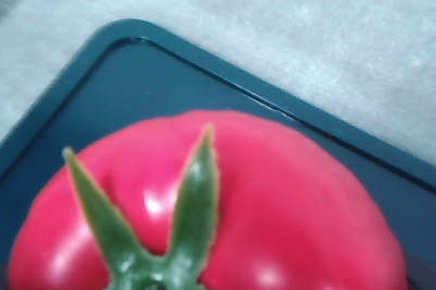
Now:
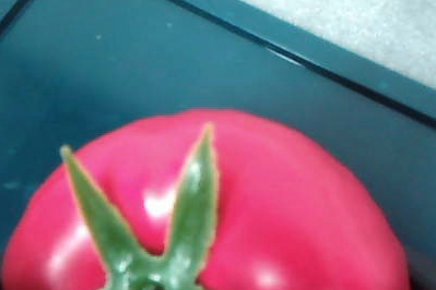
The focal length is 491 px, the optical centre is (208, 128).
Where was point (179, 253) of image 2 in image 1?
moved
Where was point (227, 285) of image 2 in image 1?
moved
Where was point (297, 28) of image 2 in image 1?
[283, 91]
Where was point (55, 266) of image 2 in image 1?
moved
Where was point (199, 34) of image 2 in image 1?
[216, 93]
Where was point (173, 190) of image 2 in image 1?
moved
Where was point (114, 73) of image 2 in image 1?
hidden
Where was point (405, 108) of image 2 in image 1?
[353, 147]
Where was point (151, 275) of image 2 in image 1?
moved
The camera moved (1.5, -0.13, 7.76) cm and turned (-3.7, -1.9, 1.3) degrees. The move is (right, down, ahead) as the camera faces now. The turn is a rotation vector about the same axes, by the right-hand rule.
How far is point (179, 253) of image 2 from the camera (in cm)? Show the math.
In image 1: it moved, so can't triangulate
Depth ≈ 8.2 cm
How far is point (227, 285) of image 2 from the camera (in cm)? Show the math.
In image 1: it moved, so can't triangulate
Depth ≈ 8.2 cm
